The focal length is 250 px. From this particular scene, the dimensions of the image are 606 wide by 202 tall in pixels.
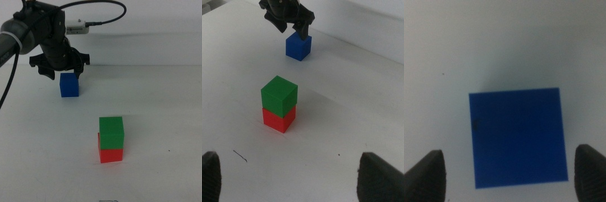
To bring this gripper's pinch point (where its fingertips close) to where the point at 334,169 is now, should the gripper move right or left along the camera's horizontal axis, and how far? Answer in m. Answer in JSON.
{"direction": "right", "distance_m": 0.064}

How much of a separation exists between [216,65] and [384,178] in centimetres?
61.8

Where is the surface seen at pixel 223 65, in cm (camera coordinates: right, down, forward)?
(-21.0, -9.4, 65.0)

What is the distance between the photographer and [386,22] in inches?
26.33

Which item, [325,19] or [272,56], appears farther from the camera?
[325,19]

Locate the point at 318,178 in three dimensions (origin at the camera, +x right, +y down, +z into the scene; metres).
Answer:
(0.027, 0.137, 0.455)

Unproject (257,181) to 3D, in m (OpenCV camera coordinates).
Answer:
(-0.080, 0.141, 0.439)

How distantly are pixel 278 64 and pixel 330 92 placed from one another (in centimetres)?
16.1

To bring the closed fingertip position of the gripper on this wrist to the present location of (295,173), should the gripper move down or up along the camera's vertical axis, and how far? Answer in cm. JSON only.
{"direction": "down", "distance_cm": 9.8}

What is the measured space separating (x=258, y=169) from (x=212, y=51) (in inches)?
15.37

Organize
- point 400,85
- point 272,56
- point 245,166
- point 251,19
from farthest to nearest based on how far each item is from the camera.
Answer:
point 251,19 → point 272,56 → point 400,85 → point 245,166

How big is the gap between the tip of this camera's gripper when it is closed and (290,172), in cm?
35.3

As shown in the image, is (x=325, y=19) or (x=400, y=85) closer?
(x=400, y=85)

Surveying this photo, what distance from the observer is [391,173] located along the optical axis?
98 mm

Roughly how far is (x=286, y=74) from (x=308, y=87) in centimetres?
7.1

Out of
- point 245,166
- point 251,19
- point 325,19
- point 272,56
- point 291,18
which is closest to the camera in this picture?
point 245,166

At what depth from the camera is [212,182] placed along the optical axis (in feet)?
0.333

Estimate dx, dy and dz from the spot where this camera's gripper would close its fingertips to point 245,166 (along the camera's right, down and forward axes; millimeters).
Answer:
(-97, 88, 338)

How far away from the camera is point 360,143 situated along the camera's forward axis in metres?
0.515

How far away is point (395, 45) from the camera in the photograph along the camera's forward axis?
0.692 metres

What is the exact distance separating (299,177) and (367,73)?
34.2 centimetres

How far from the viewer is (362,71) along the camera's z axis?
26.40 inches

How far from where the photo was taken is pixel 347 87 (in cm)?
62.5

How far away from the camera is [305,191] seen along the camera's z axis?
0.435 metres

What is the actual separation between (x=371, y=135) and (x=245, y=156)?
0.255 m

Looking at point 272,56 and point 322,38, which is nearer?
point 272,56

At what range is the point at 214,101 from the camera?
561 mm
